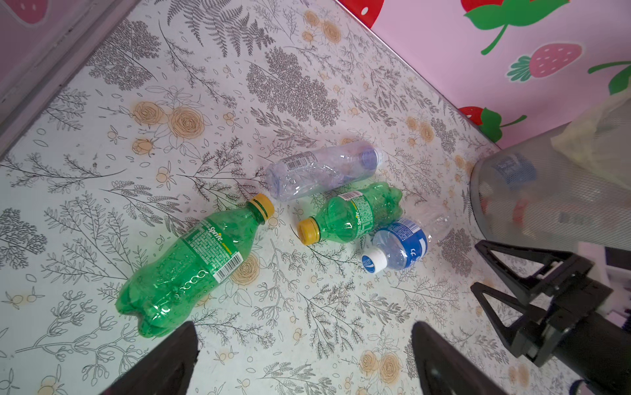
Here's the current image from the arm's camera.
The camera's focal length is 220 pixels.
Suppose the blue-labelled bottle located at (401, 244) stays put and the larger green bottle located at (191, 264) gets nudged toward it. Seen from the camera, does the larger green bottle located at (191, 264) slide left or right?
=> right
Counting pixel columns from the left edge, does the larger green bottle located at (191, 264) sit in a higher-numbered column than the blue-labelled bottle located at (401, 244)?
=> no
